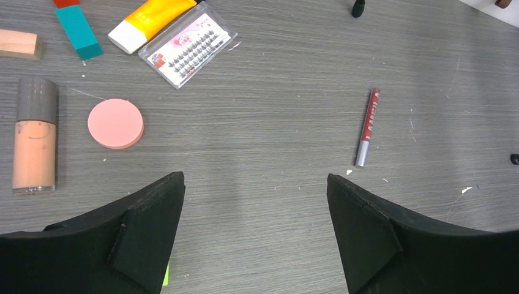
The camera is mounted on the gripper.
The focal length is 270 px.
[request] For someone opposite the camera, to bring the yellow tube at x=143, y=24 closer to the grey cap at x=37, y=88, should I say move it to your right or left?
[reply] Right.
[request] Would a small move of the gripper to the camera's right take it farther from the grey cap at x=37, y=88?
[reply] Yes.
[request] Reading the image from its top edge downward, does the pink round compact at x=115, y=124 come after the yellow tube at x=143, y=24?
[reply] Yes.
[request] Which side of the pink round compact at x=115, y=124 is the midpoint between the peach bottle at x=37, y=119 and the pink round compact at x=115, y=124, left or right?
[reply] Left.
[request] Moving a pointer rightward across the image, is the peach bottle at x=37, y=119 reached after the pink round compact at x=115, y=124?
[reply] No.
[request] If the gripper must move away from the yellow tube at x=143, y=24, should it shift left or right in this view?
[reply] Right.
